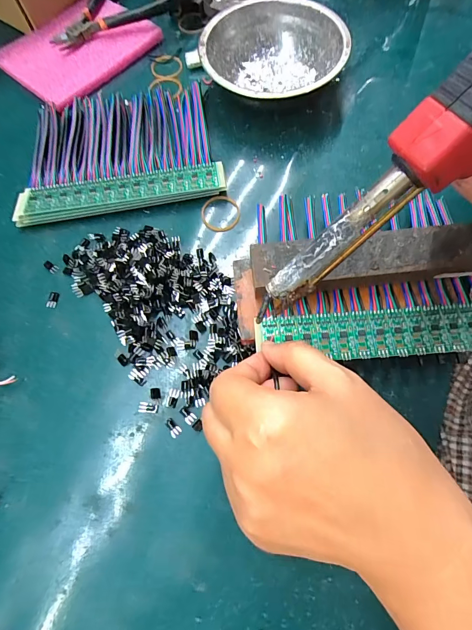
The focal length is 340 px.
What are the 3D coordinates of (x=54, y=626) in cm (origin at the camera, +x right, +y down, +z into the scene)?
(-10.0, 17.1, 19.5)

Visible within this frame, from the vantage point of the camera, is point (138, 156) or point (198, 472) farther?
point (138, 156)

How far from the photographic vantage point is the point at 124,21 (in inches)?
13.80

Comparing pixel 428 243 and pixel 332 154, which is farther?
pixel 332 154

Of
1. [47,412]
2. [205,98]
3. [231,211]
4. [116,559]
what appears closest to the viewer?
[116,559]

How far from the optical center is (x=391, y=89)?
316mm

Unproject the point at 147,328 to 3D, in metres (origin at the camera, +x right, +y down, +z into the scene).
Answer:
(-0.063, 0.010, 0.245)

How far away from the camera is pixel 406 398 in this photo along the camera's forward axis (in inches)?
8.81

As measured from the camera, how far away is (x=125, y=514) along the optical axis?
212 millimetres

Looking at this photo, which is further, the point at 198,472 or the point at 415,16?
the point at 415,16

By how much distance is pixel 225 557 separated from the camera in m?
0.203

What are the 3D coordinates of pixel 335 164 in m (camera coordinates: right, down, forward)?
(0.086, -0.130, 0.289)

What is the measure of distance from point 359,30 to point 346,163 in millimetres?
175

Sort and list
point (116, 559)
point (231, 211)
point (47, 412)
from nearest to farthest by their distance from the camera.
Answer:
point (116, 559) → point (47, 412) → point (231, 211)

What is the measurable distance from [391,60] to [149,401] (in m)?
0.388

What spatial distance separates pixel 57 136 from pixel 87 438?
263 millimetres

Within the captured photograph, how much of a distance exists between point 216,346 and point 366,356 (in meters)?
0.100

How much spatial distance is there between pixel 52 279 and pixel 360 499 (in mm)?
255

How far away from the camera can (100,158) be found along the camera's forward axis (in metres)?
0.297

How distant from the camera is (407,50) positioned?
1.092 ft

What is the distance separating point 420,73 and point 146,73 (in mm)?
270

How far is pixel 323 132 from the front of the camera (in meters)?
0.304

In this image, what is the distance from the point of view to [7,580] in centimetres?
20.5
